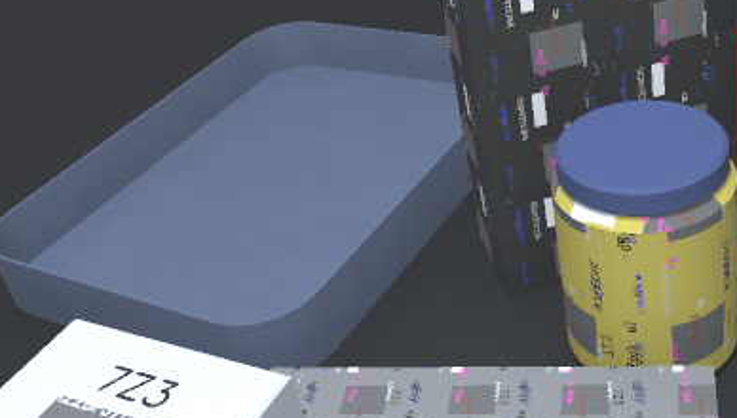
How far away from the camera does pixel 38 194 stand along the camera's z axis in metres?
0.689

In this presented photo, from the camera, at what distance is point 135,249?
68.2 cm

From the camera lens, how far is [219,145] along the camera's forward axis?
77.4cm

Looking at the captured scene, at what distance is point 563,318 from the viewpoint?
556 millimetres

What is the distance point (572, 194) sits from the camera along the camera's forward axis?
460mm

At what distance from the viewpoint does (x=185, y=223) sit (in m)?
0.697

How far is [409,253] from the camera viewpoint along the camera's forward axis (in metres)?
0.619

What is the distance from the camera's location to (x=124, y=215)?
2.359 feet

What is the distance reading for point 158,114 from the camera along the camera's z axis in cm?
76.3
